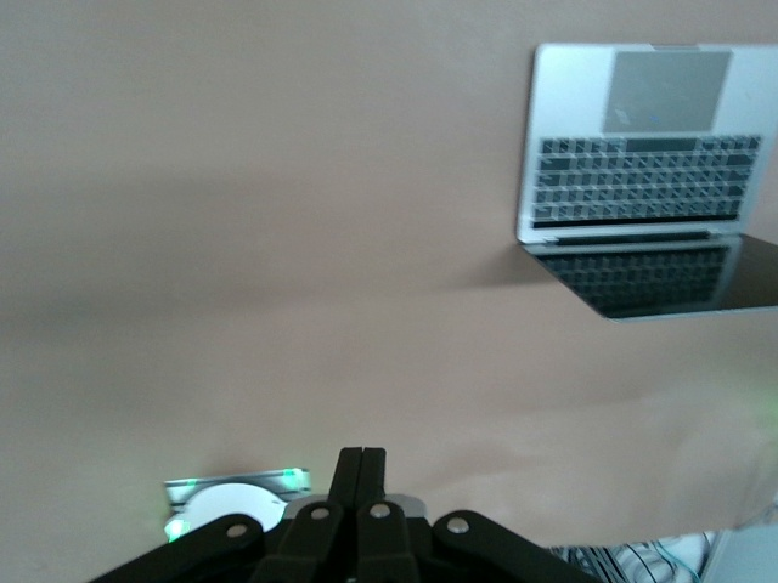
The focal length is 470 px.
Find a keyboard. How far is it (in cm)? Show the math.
Position in the image: (620, 181)
Edge pixels: (645, 138), (646, 222)
Span in pixels = sqrt((646 - 645)^2 + (222 - 138)^2) = 84 px
Actual span ≈ 10.0 cm
Distance from the camera = focal length * actual span / span in pixels = 470 * 10.0 / 84 = 56.0 cm
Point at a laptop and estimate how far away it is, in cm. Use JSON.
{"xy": [652, 139], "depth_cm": 53.1}
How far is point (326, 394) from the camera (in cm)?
62.3
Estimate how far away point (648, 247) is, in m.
0.557
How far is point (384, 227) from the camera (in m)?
0.540
